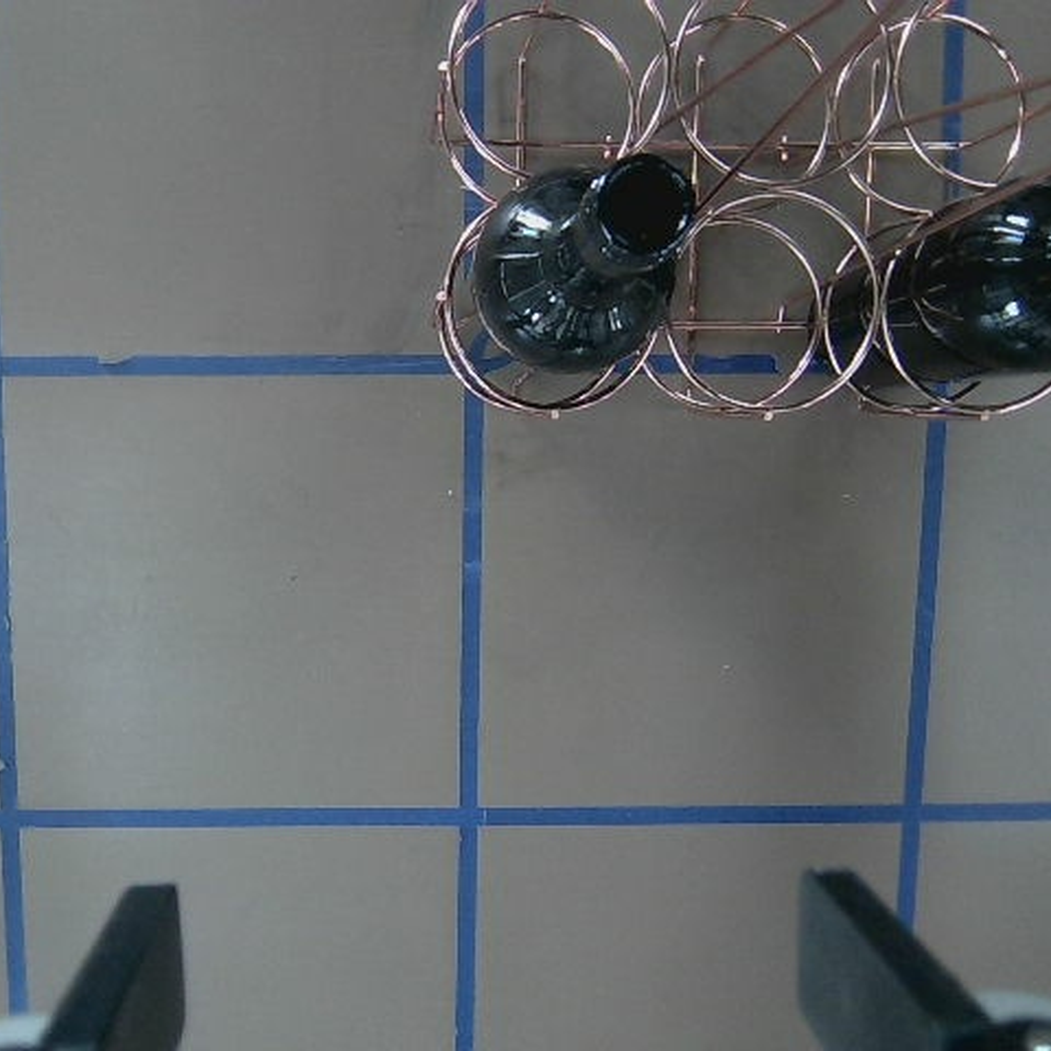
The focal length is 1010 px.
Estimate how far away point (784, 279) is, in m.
0.510
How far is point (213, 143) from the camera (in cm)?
50.0
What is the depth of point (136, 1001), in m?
0.120
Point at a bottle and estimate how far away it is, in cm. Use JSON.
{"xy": [581, 246], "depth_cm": 28.7}
